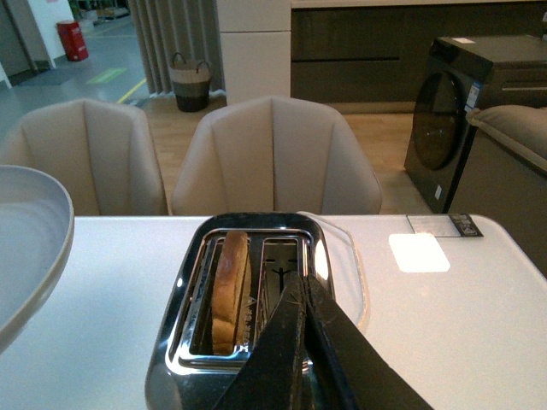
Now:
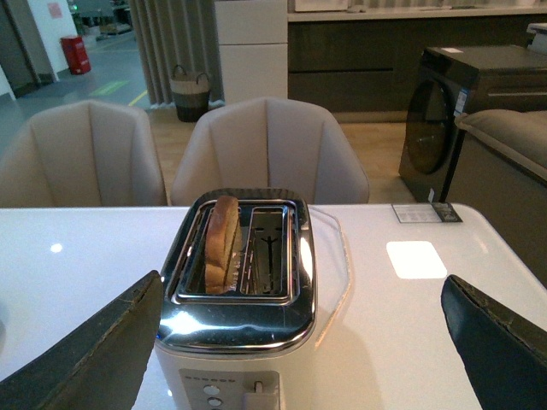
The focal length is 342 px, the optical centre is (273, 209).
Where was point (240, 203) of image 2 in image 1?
[249, 233]
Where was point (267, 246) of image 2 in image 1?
[278, 277]
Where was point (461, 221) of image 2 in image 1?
[481, 236]
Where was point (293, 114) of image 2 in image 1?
[301, 114]
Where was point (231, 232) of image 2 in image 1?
[240, 276]
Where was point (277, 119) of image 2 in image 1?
[283, 120]
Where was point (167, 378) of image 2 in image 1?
out of view
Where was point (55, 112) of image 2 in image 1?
[48, 111]
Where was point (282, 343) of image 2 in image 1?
out of view
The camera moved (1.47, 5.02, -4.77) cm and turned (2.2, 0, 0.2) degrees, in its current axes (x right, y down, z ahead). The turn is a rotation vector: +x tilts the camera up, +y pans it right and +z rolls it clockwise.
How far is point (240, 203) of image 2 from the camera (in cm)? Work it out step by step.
In image 1: (249, 233)
Lens distortion: small
Corrected for the turn = (249, 233) rotated by (-2.2, 0, -0.2) degrees = (249, 246)
Parallax in y = 246 − 203 = 43 px
Pixels from centre = 246 − 209 = 37 px
Depth = (focal length × move down − pixels from centre × move ahead) / parallax = (342 × 5.02 − 37 × (-4.77)) / 43 = (1716.84 − (-176.49)) / 43 = 1893.33 / 43 = 44.0 cm
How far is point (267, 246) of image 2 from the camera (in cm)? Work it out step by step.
In image 1: (278, 277)
Lens distortion: small
Corrected for the turn = (278, 277) rotated by (-2.2, 0, -0.2) degrees = (278, 291)
Parallax in y = 291 − 246 = 45 px
Pixels from centre = 291 − 209 = 82 px
Depth = (focal length × move down − pixels from centre × move ahead) / parallax = (342 × 5.02 − 82 × (-4.77)) / 45 = (1716.84 − (-391.14)) / 45 = 2107.98 / 45 = 46.8 cm
